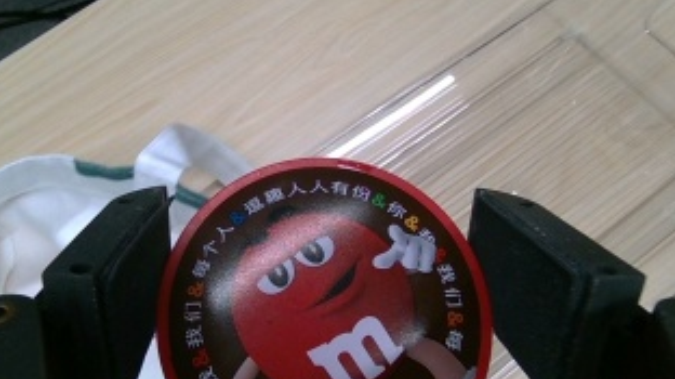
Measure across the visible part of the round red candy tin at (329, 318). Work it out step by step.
True span: about 5.4 cm
Opposite edges: (159, 318), (490, 318)
Apparent span = 490 - 159 = 331 px
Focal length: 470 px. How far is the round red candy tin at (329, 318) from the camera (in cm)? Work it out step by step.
Distance from the camera = focal length * true span / apparent span = 470 * 5.4 / 331 = 7.7 cm
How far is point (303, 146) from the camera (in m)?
0.332
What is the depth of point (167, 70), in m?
0.359
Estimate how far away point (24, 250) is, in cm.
29.8
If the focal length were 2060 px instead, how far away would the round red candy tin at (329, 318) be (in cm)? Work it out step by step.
Distance from the camera = focal length * true span / apparent span = 2060 * 5.4 / 331 = 33.6 cm
